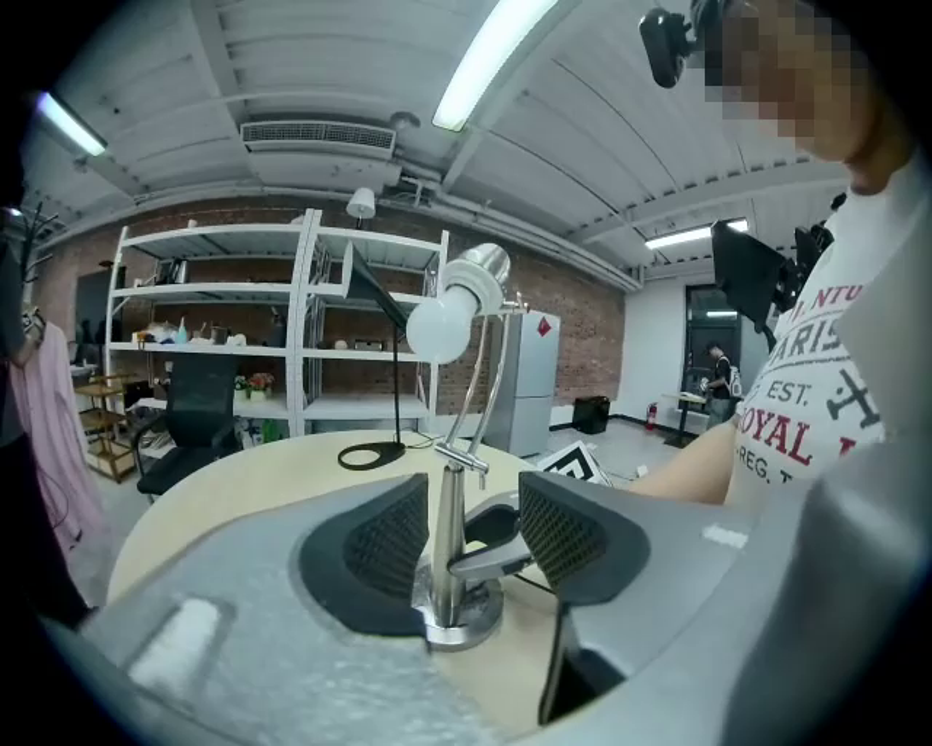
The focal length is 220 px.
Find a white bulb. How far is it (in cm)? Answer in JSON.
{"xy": [441, 322], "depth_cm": 15.0}
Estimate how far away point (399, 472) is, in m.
0.558
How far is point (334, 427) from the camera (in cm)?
172.7
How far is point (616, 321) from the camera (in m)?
3.552
